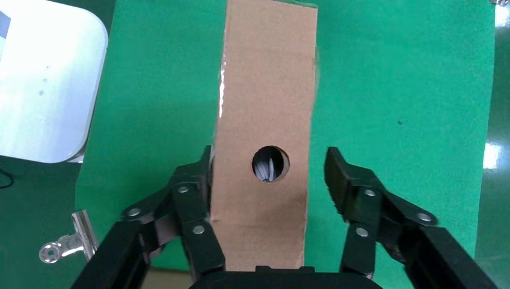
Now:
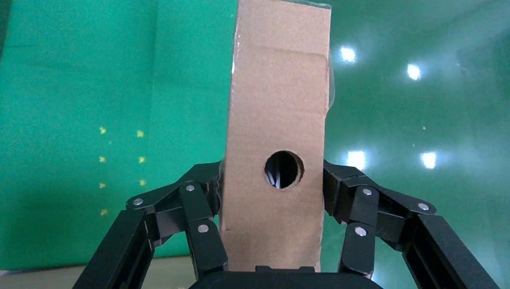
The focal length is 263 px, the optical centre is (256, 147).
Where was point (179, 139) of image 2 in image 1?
[322, 107]
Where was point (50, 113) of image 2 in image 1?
[160, 61]
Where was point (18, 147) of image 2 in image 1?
[125, 104]
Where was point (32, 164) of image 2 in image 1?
[139, 128]
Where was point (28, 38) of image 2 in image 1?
out of view
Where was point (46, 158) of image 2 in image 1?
[153, 120]
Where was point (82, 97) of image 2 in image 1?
[198, 41]
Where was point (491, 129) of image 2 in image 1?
out of view
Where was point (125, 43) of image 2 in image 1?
out of view
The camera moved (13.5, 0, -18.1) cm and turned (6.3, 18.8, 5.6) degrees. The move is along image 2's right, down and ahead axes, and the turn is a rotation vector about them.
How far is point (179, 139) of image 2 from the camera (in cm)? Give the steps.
Match in image 1: (322, 107)
Lens distortion: small
Without the rotation = (322, 107) rotated by (-6.3, -18.8, -5.6) degrees = (231, 135)
Disparity in x = 231 - 179 = 52 px
Pixels from centre = 231 - 256 = -25 px
Depth = (focal length · move right - pixels from centre · move ahead) / disparity = (263 · 13.5 - (-25) · (-18.1)) / 52 = (3550.5 - 452.5) / 52 = 3098 / 52 = 59.6 cm
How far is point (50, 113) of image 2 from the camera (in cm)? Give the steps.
Match in image 1: (160, 61)
Lens distortion: small
Without the rotation = (160, 61) rotated by (-6.3, -18.8, -5.6) degrees = (41, 94)
Disparity in y = 94 - 113 = -19 px
Pixels from centre = 94 - 147 = -53 px
Depth = (focal length · move down - pixels from centre · move ahead) / disparity = (263 · 0 - (-53) · (-18.1)) / (-19) = (0 - 959.3) / (-19) = -959.3 / (-19) = 50.5 cm
